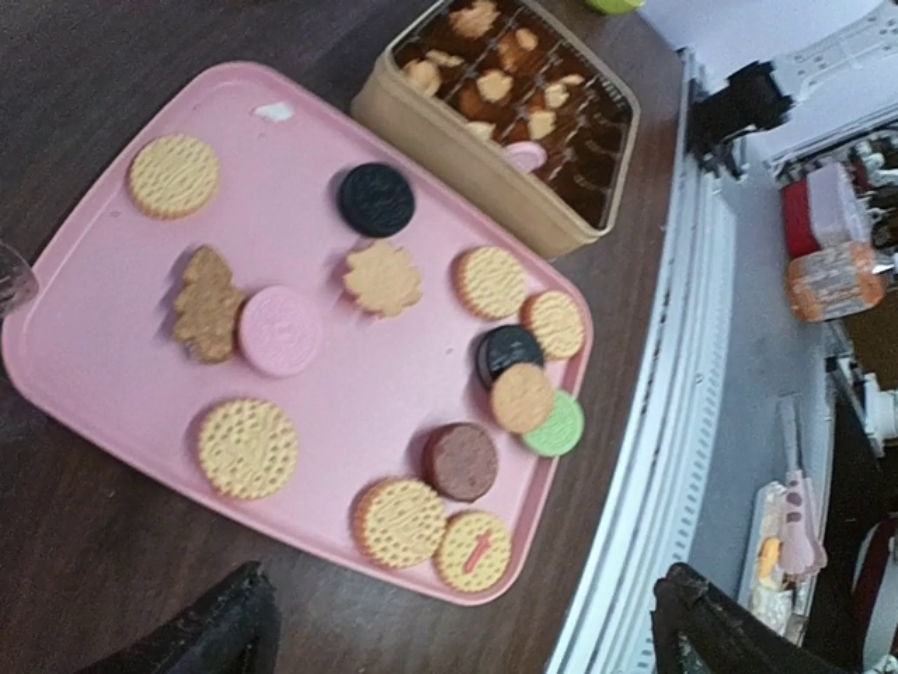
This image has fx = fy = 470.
**Looking at this frame, should the TCP go left to align with the flower-shaped cookie located at (382, 280)?**
yep

**For a student exercise: find the displacement, in the gripper frame, from the fingertips to the tray located at (91, 354). In inches, please. Number only. Positive means right and up and forward.**
(-6.8, +0.6, +3.6)

**To aim the TCP right at the flower-shaped cookie located at (382, 280), is that up or down in the image?**
up

**Would the gripper still be short of the flower-shaped cookie located at (382, 280) after advancing 15 inches in the direction it points?**
nope

